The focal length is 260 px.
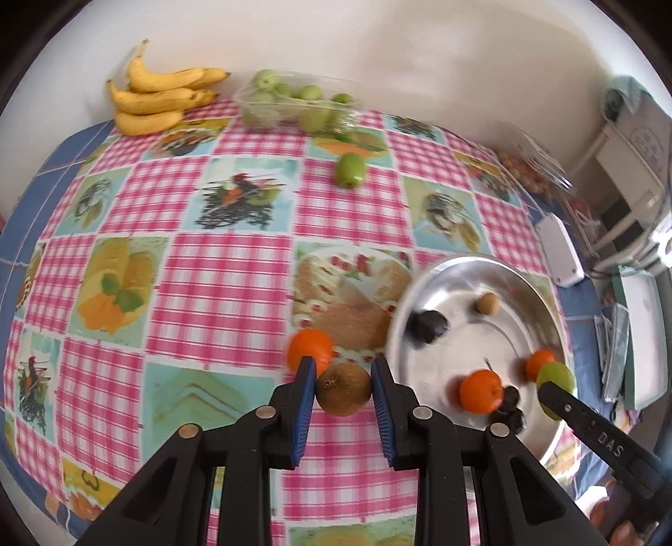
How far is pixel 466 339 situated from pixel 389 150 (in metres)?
0.28

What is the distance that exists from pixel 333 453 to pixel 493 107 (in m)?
0.62

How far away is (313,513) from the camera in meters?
0.14

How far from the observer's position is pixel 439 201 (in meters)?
0.30

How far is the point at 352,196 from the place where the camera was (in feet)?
0.90

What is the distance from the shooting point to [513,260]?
0.29m

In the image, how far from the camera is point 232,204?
0.24 m

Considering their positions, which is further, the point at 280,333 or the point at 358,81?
the point at 358,81

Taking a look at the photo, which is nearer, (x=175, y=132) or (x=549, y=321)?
(x=549, y=321)

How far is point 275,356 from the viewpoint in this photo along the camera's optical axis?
0.631ft

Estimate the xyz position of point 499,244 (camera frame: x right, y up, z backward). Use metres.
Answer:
(0.213, 0.069, -0.296)

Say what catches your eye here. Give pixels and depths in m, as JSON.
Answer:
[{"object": "small tan fruit", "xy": [487, 303], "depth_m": 0.228}, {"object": "steel bowl", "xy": [424, 290], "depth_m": 0.211}, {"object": "mandarin", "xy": [310, 349], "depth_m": 0.170}, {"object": "loose green fruit", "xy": [350, 169], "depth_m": 0.253}, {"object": "brown kiwi", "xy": [345, 389], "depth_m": 0.103}, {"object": "checked table", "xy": [210, 286], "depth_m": 0.204}]

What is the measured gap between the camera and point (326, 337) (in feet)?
0.58

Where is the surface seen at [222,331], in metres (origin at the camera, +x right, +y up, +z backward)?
(-0.095, -0.029, -0.191)

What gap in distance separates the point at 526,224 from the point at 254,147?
42.8cm

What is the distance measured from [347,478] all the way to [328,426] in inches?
1.79

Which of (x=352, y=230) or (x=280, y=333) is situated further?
(x=352, y=230)

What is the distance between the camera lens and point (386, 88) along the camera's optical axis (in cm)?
34.7
